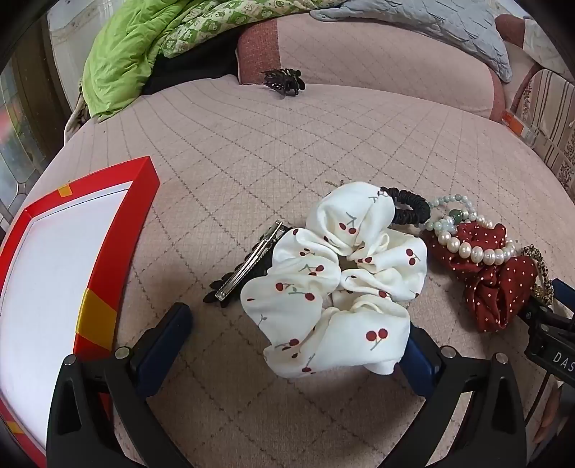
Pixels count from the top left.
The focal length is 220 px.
Query: Okay, the surface at (147,187) versus the surface at (261,246): which one's closer to the camera? Answer in JSON.
Result: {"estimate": "surface at (261,246)"}
Query: what is distance of the surface at (368,126) to the camera
[millimetres] Answer in JSON.
Result: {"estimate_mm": 230}
Query: Please tell me the depth of the surface at (192,173) as seen from the camera. [millimetres] Answer in JSON.
Result: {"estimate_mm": 183}
Query: What's the distance to the surface at (100,284) from the camera position (millimetres)? Answer in JSON.
Result: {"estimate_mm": 88}
Query: Is the surface at (223,203) farther from the camera than the surface at (184,319)? Answer in JSON.
Result: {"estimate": true}
Query: What is the Euclidean distance between the surface at (192,173) and the surface at (100,284) (millimetres)? Answer in JSON.
Result: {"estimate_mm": 129}
